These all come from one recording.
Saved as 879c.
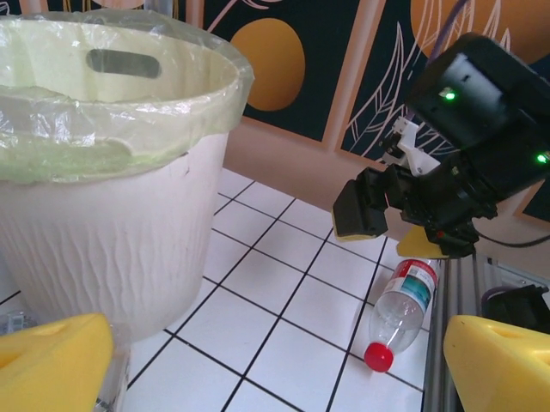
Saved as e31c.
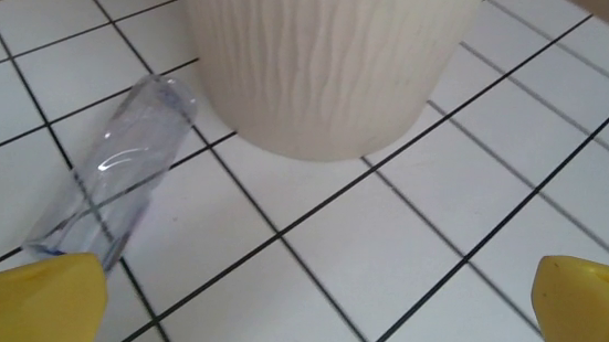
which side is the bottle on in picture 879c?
Right
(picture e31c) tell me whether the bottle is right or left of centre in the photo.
Left
